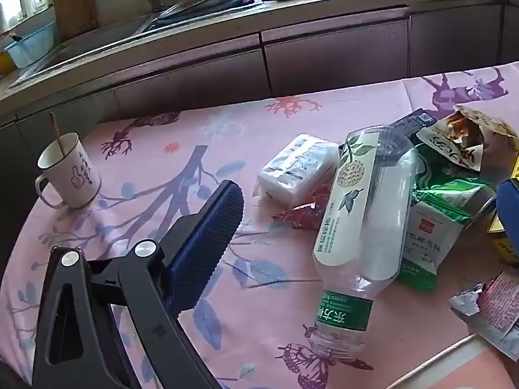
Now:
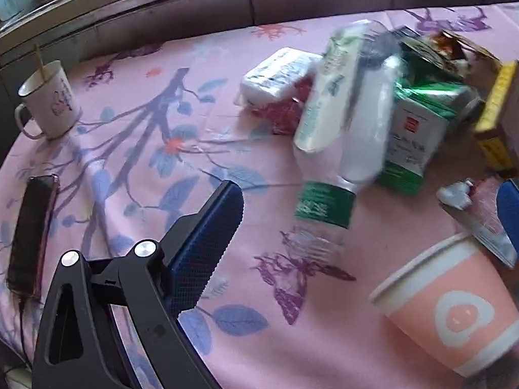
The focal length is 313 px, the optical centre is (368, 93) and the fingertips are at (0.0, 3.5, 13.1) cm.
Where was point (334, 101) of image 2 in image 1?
[350, 217]
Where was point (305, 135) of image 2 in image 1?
[324, 249]
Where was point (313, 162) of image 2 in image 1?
[332, 273]
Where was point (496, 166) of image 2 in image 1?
[509, 258]
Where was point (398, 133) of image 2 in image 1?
[414, 233]
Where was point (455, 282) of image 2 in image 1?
[463, 380]
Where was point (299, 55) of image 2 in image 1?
[316, 143]
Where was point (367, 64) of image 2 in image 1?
[383, 162]
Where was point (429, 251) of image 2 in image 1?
[440, 353]
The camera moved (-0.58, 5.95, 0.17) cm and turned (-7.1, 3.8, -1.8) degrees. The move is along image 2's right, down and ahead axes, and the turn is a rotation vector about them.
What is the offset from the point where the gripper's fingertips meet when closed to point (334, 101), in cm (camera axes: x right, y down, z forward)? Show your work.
Match in image 1: (350, 217)
Lens distortion: too large to triangulate
Depth by eye ≈ 23.1 cm
Right of the camera = (x - centre x) · depth / focal length = (334 - 368) · 23.1 / 313 = -2.5 cm
Down from the camera = (y - centre y) · depth / focal length = (101 - 93) · 23.1 / 313 = 0.6 cm
Offset = (right, down, depth) - fingertips = (-2.5, 0.6, 23.1) - (0.0, 3.5, 13.1) = (-2.5, -2.9, 10.0) cm
Between the fingers? no
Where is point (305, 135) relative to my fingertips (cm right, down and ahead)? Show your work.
Match in image 1: (324, 249)
Lens distortion: too large to triangulate
Depth by eye ≈ 22.5 cm
Right of the camera = (x - centre x) · depth / focal length = (305 - 368) · 22.5 / 313 = -4.5 cm
Down from the camera = (y - centre y) · depth / focal length = (135 - 93) · 22.5 / 313 = 3.0 cm
Offset = (right, down, depth) - fingertips = (-4.5, 3.0, 22.5) - (0.0, 3.5, 13.1) = (-4.5, -0.5, 9.4) cm
Between the fingers? no
